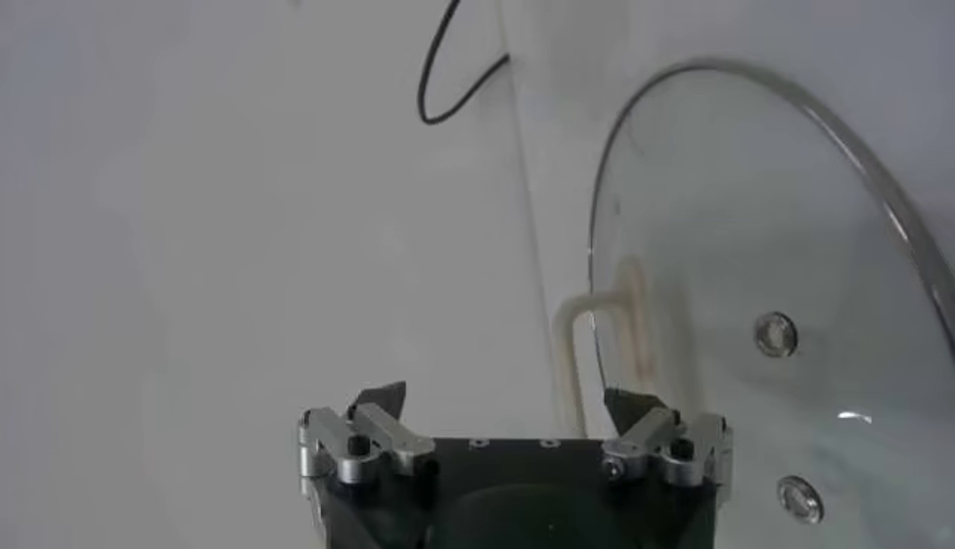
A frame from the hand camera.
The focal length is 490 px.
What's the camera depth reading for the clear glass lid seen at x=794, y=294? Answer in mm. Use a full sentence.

From the viewpoint of this photo, the clear glass lid seen at x=794, y=294 is 167 millimeters away.

